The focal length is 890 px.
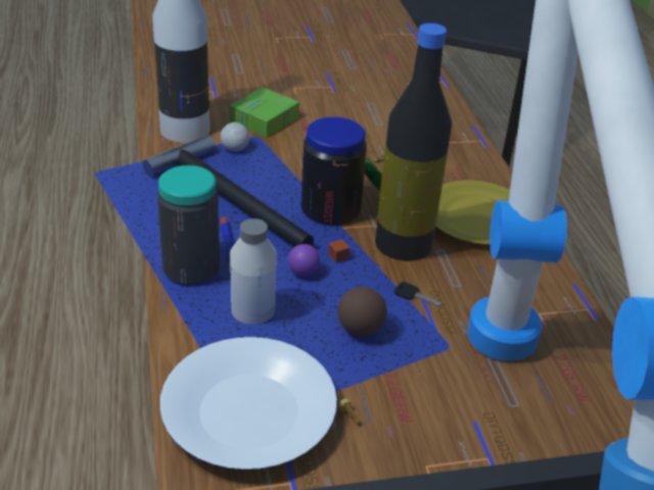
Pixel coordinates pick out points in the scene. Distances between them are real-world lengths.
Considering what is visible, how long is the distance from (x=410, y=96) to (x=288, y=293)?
276 mm

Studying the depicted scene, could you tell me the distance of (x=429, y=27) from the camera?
99.0 cm

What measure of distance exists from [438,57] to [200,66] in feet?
1.387

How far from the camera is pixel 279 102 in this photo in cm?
139.4

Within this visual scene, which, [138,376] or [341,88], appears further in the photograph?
[138,376]

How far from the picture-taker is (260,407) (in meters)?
0.922

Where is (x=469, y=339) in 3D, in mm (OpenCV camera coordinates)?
(164, 109, 1021)

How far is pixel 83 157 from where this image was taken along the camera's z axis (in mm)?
2586

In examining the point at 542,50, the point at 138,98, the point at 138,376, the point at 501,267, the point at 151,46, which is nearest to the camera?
the point at 542,50

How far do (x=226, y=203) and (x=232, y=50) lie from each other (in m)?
0.484

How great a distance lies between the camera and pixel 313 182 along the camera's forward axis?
1156 millimetres

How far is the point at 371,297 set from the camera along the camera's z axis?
3.258 feet

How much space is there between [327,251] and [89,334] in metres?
1.032

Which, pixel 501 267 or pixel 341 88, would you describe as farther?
pixel 341 88

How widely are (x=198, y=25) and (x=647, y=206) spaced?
82.1 cm

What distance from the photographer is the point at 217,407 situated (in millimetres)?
919

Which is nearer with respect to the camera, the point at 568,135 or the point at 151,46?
the point at 151,46

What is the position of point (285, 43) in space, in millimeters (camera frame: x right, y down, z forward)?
(-77, -373, 1637)

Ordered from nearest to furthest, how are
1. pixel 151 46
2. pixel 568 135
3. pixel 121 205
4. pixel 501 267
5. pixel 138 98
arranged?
pixel 501 267
pixel 121 205
pixel 138 98
pixel 151 46
pixel 568 135

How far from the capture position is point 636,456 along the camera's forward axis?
538mm

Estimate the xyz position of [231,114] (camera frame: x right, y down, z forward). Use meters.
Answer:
(-0.150, -0.204, 1.386)

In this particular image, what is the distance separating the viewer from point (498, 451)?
0.898 meters

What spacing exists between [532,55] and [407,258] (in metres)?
0.351
